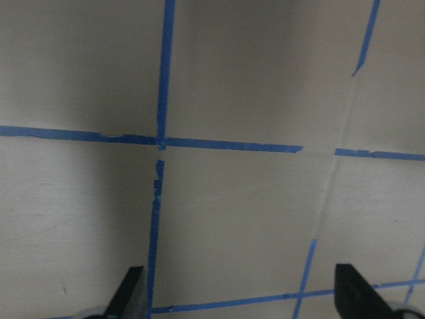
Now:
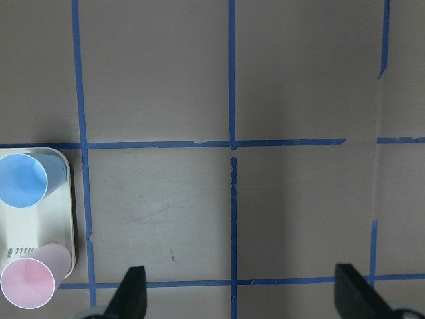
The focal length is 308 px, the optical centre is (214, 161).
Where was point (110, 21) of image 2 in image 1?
out of view
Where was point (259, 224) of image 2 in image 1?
[187, 244]
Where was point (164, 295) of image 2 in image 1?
out of view
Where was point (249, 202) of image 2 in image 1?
[176, 218]
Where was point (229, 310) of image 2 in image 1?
out of view
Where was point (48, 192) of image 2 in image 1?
out of view
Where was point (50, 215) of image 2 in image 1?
out of view
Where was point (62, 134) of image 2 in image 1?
out of view
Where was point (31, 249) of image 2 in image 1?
out of view
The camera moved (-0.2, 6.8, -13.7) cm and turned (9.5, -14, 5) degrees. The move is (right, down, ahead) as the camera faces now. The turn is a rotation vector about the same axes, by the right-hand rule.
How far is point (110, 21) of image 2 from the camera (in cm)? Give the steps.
Match in image 1: out of view, so can't triangulate
Depth by eye ≈ 47.2 cm
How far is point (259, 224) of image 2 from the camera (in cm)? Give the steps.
Match in image 1: (187, 244)
Lens distortion: small
Corrected for the turn = (187, 244) rotated by (-9.5, 14, -5) degrees = (274, 302)
Disparity in y = 302 − 224 = 78 px
Pixels from centre = 302 − 161 = 141 px
Depth = (focal length × move down − pixels from centre × move ahead) / disparity = (308 × 6.8 − 141 × (-13.7)) / 78 = (2094.4 − (-1931.7)) / 78 = 4026.1 / 78 = 51.6 cm
